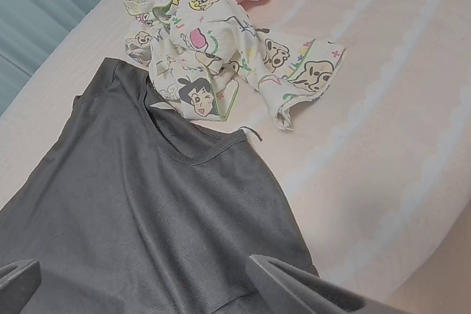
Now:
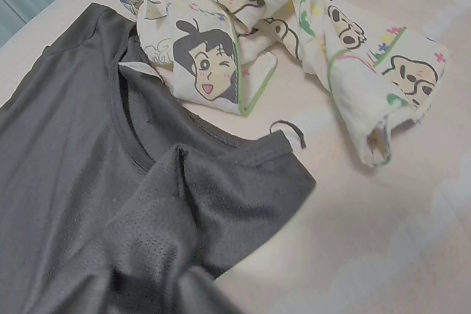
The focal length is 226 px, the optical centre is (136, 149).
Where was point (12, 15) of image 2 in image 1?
[16, 69]
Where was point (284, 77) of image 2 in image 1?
[243, 93]
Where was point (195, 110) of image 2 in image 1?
[198, 123]
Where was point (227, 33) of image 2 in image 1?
[206, 78]
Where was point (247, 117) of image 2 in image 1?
[226, 120]
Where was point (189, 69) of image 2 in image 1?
[189, 102]
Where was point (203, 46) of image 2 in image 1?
[194, 90]
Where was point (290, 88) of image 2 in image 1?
[247, 99]
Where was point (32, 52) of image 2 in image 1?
[57, 101]
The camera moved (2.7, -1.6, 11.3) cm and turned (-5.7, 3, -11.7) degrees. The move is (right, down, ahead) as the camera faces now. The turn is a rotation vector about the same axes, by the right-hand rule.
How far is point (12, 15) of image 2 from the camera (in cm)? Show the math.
Same point in image 1: (16, 69)
Lens distortion: too large to triangulate
Depth ~ 128.3 cm
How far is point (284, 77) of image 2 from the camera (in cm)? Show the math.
Same point in image 1: (243, 93)
Lens distortion: too large to triangulate
Depth ~ 12.7 cm
